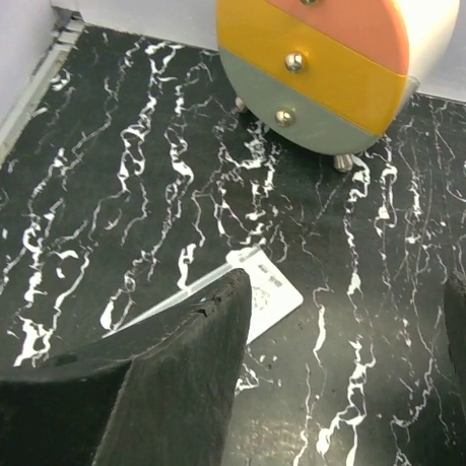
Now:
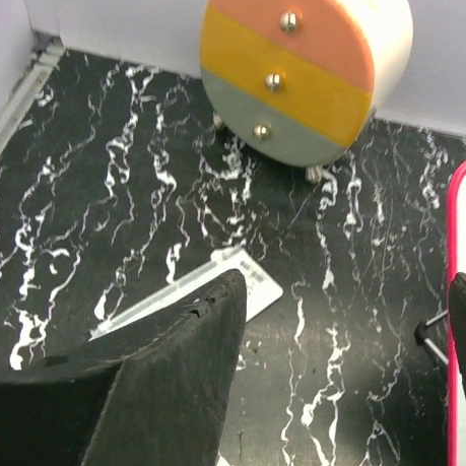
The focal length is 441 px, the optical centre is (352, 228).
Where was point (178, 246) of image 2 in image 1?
[192, 246]
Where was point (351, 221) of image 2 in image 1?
[384, 216]
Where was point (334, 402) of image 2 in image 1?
[354, 427]
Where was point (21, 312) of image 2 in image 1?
[26, 320]
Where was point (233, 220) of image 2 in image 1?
[252, 216]
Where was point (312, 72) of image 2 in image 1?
[337, 50]
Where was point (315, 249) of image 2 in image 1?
[341, 248]
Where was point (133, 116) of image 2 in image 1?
[151, 99]
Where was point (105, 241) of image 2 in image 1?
[115, 241]
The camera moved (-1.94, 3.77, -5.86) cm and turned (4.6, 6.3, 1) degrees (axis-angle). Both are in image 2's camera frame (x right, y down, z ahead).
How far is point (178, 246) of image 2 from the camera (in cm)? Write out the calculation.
Match in image 1: (192, 246)
Lens distortion: small
With the camera's turn undone = (192, 246) rotated by (-4.6, -6.3, -1) degrees = (134, 287)
Shift in x = 134 - 178 = -44 px
Pixels from centre = 134 - 352 = -218 px
Depth = (focal length · move right - pixels from centre · move ahead) / shift = (441 · (-1.94) - (-218) · (-5.86)) / (-44) = (-855.54 - 1277.48) / (-44) = -2133.02 / (-44) = 48.5 cm
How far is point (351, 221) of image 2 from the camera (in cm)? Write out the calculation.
Match in image 1: (384, 216)
Lens distortion: small
With the camera's turn undone = (384, 216) rotated by (-4.6, -6.3, -1) degrees = (336, 251)
Shift in y = 251 - 221 = 30 px
Pixels from centre = 251 - 228 = 23 px
Depth = (focal length · move down - pixels from centre · move ahead) / shift = (441 · 3.77 - 23 · (-5.86)) / 30 = (1662.57 - (-134.78)) / 30 = 1797.35 / 30 = 59.9 cm
